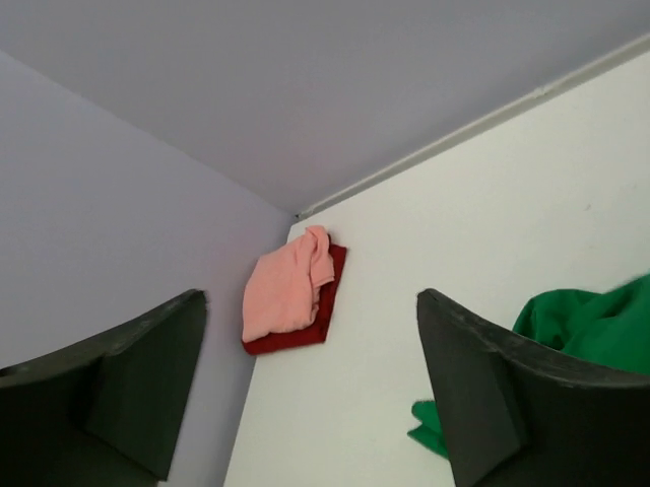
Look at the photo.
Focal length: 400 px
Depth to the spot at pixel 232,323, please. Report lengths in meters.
0.854
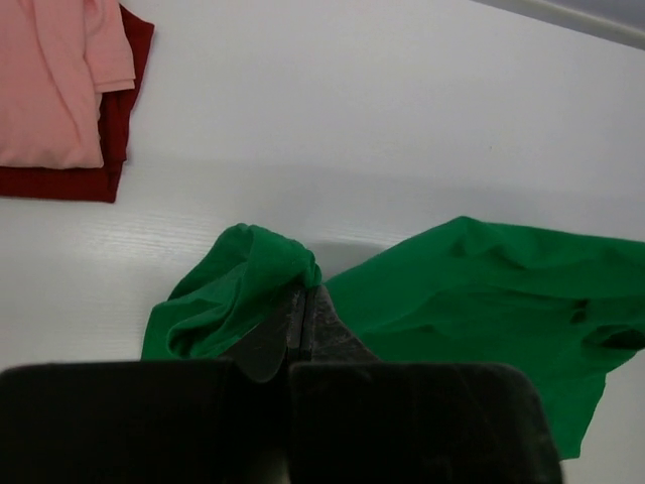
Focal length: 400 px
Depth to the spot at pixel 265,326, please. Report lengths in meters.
0.102
